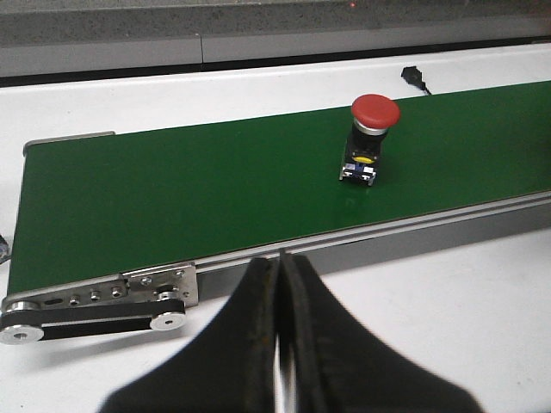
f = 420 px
In this image, the depth of the point at (69, 175) is roughly 36.2 centimeters.
Depth-wise, of the point at (446, 90) and the point at (190, 135), the nearer is the point at (190, 135).
The point at (248, 237) appears at a camera distance of 33.4 centimeters.
The 3D distance between the point at (190, 135) and the point at (69, 175) comes to 11.0 centimeters.
How much farther the point at (495, 43) is than the point at (312, 165) from the camera: 29.1 centimeters.
The camera is separated from the point at (45, 159) by 37.1 centimeters.
The straight-line distance between the point at (45, 159) and the point at (446, 90) is 50.2 centimeters.
